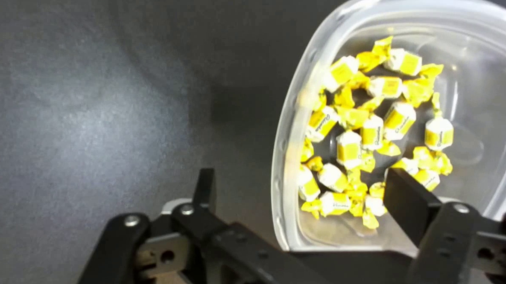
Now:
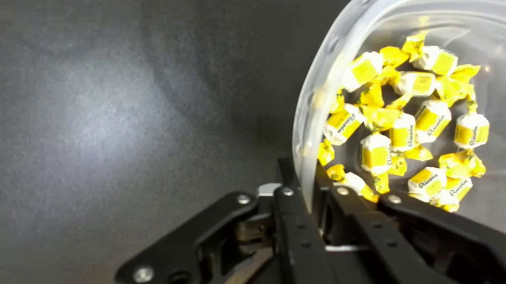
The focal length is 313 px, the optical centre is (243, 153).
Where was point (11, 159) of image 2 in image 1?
[38, 208]
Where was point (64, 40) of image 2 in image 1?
[73, 95]
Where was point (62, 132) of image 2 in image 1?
[82, 177]
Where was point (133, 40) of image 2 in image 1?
[137, 86]
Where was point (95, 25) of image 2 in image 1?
[100, 79]
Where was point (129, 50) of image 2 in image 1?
[134, 96]
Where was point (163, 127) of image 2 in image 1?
[173, 159]
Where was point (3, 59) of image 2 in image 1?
[20, 120]
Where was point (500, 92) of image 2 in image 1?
[467, 88]
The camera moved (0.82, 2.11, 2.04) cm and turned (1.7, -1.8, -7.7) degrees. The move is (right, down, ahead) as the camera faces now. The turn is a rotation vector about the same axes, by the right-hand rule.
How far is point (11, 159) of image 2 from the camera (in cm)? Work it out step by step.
Match in image 1: (38, 208)
Lens distortion: small
With the camera's turn undone = (38, 208) rotated by (-1.7, 1.8, 7.7) degrees = (45, 189)
Disparity in x = 45 - 11 = 34 px
Pixels from centre = 45 - 243 = -198 px
Depth = (focal length * move right - pixels from centre * move ahead) / disparity = (313 * 0.82 - (-198) * 2.04) / 34 = (256.66 - (-403.92)) / 34 = 660.58 / 34 = 19.4 cm
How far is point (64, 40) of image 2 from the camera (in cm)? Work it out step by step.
Match in image 1: (73, 95)
Lens distortion: small
With the camera's turn undone = (73, 95) rotated by (-1.7, 1.8, 7.7) degrees = (95, 84)
Disparity in y = 84 - 40 = 44 px
Pixels from centre = 84 - 153 = -69 px
Depth = (focal length * move down - pixels from centre * move ahead) / disparity = (313 * 2.11 - (-69) * 2.04) / 44 = (660.43 - (-140.76)) / 44 = 801.19 / 44 = 18.2 cm
